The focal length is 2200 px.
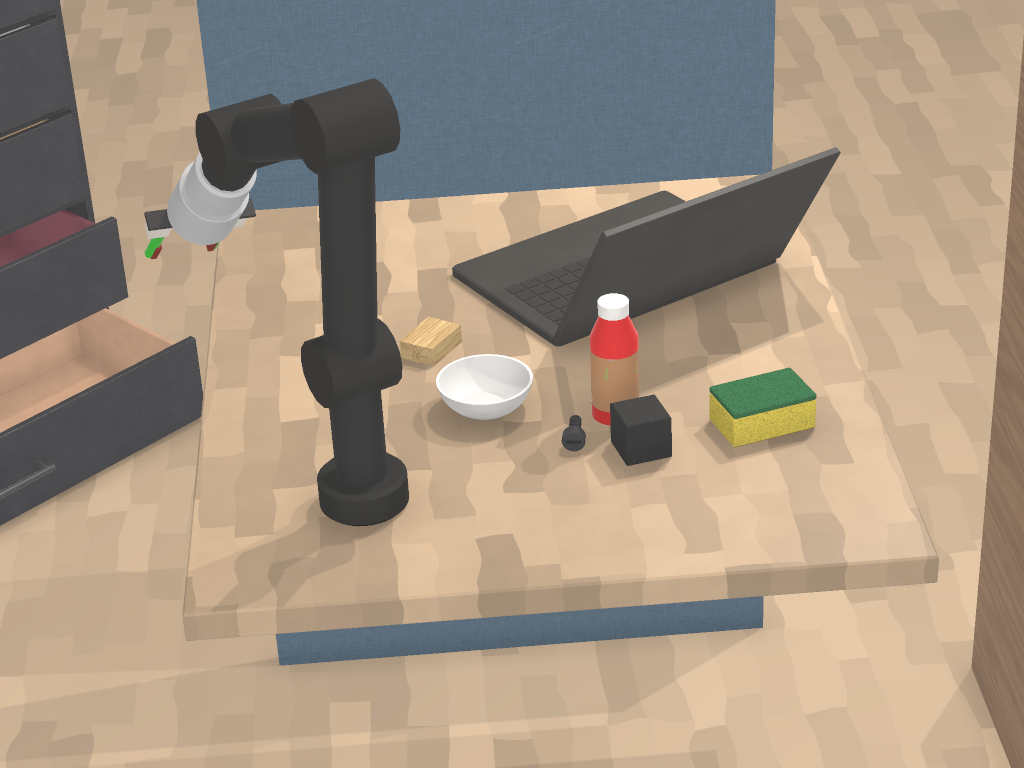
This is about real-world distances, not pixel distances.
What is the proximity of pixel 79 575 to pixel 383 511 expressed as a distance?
4.641 feet

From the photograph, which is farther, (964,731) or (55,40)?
(55,40)

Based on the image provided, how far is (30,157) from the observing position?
353.9 cm

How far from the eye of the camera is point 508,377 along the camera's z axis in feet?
7.25

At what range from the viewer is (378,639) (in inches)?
122.10

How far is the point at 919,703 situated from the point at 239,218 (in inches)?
50.34

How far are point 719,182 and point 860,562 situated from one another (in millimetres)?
765

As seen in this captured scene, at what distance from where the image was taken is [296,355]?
2298 millimetres

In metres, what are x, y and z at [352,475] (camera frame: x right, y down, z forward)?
(-0.146, 0.084, 2.016)

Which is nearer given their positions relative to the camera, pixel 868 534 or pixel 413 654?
pixel 868 534

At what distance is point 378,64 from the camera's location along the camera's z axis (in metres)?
2.65

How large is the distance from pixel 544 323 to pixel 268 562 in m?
0.47

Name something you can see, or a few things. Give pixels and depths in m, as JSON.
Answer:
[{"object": "bolt", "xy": [574, 435], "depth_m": 2.108}, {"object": "cube", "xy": [641, 430], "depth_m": 2.076}]

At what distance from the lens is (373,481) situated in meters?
2.02

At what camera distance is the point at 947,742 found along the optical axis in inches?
114.69

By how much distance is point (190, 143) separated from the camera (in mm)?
4621

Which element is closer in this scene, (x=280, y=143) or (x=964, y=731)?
(x=280, y=143)

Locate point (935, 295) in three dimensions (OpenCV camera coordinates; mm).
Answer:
(756, -158, 3934)
